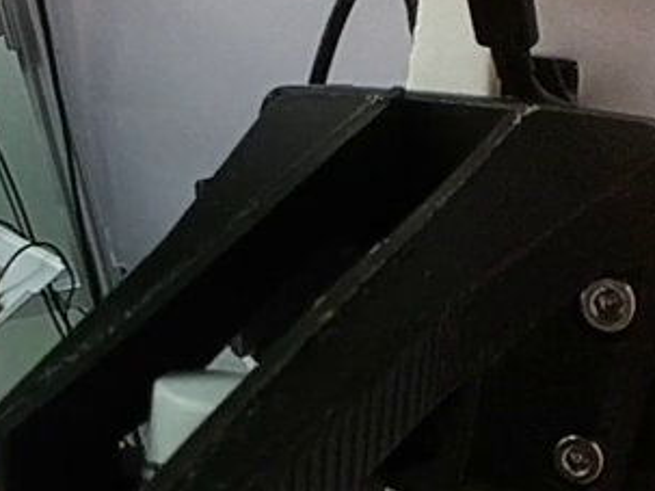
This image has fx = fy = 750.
The range from the camera to point 571,169 is 9 cm.
Measured from the camera, point 416,167 is 11 cm away.
Subtracting the depth of point 245,7 from that of point 94,226 gives 11 cm.
The camera's distance to point 323,329 comes out to 7 cm.
As far as I can tell, point 530,130 is 9 cm from the camera.
